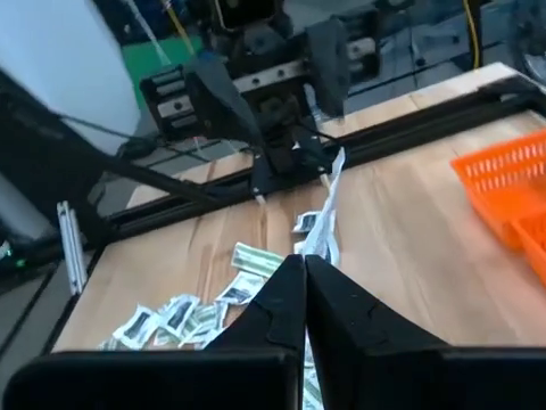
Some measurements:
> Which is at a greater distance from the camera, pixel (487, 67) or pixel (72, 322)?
pixel (487, 67)
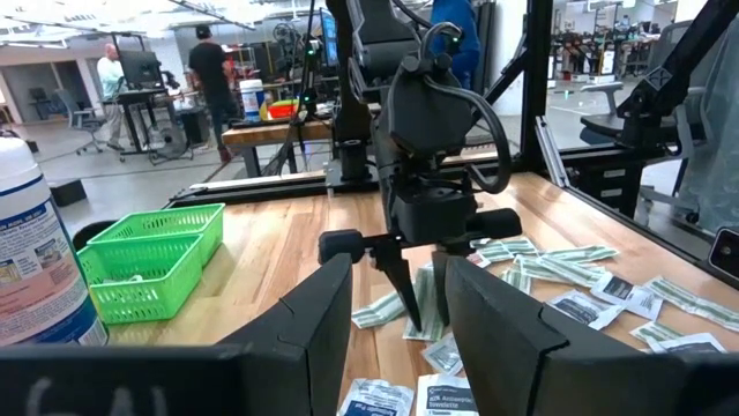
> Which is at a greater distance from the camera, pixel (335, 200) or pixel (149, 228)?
pixel (335, 200)
